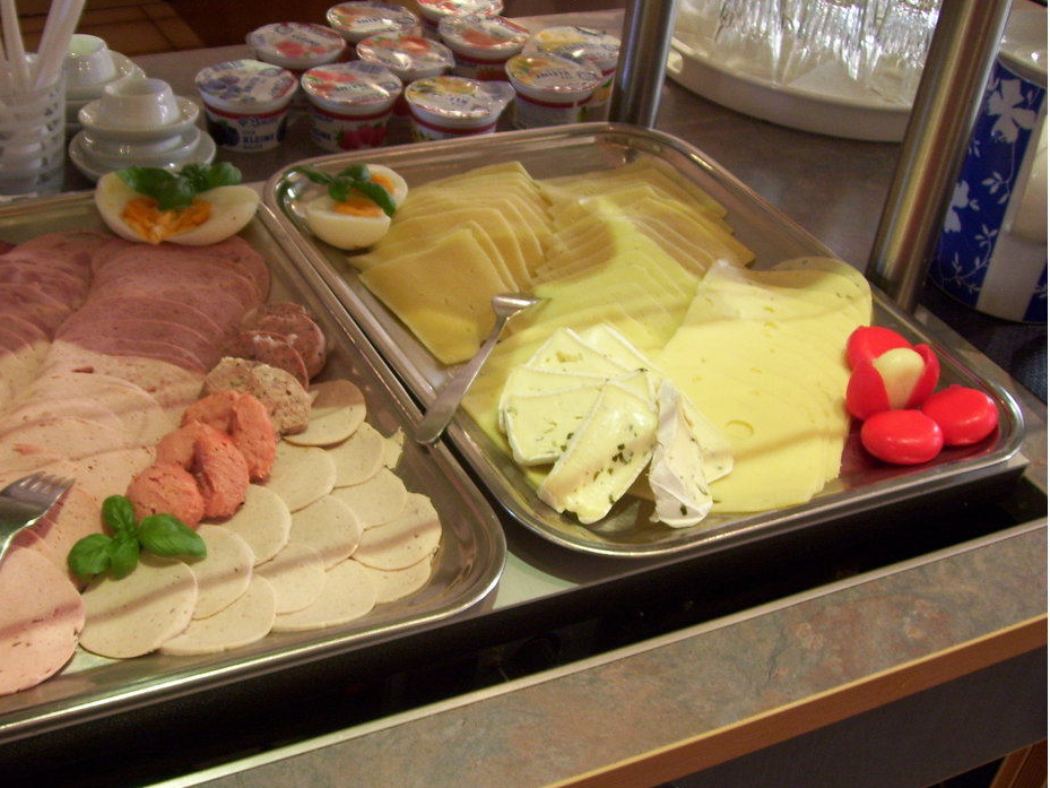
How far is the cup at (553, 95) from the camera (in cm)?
106.1
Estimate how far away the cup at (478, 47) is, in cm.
112.2
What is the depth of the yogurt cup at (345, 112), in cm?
101.6
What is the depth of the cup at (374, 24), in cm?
113.1
